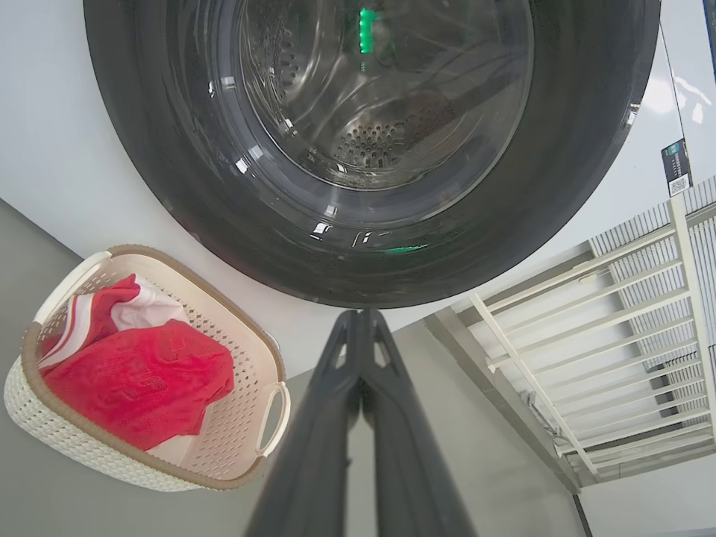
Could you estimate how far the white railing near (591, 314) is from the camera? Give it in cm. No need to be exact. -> Looks like 157 centimeters.
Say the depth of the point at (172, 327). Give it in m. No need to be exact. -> Roughly 0.43 meters.
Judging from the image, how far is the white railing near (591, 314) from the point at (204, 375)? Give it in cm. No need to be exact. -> About 166 centimeters.
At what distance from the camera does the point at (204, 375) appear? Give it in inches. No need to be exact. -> Roughly 16 inches.
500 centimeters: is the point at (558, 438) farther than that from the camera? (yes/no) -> no
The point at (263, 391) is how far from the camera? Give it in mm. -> I'd estimate 527 millimeters.
